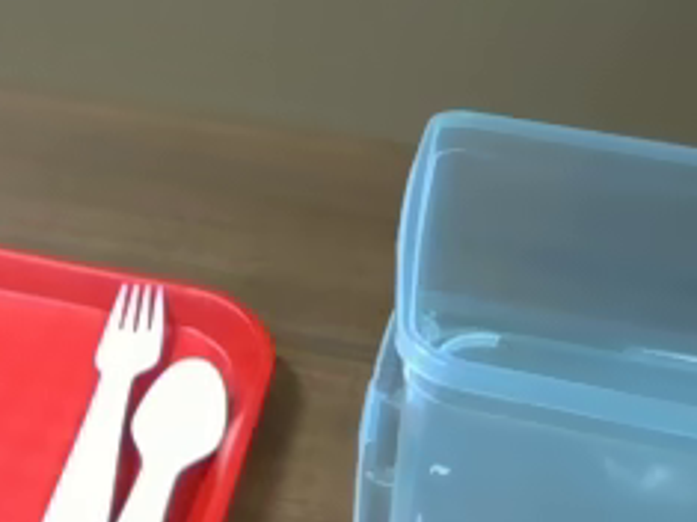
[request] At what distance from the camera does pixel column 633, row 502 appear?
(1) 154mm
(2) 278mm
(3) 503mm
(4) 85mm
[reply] 2
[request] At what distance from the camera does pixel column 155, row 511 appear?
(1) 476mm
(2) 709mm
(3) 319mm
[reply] 3
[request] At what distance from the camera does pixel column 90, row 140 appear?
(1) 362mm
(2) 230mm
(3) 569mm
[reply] 3
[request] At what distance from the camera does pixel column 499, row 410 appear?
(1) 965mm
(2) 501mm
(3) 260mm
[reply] 3
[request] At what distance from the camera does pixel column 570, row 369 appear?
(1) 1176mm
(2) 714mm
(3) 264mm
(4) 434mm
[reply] 4
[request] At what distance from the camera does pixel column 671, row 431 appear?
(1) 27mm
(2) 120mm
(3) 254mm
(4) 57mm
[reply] 3
